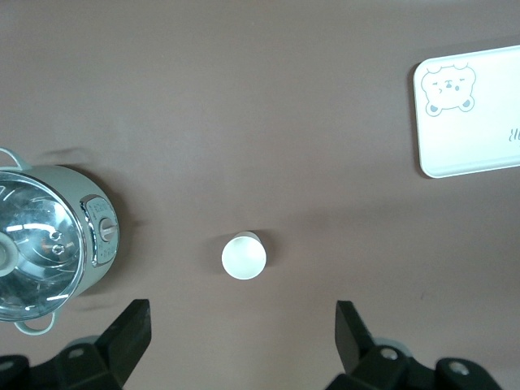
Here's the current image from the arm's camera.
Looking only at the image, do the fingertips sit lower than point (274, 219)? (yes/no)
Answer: Yes.
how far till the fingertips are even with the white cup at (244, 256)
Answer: 0.374 m.
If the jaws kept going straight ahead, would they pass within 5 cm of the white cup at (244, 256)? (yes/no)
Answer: No.
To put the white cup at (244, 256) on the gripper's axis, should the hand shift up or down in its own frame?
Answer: Down.
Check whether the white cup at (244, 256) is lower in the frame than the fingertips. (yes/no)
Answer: No.
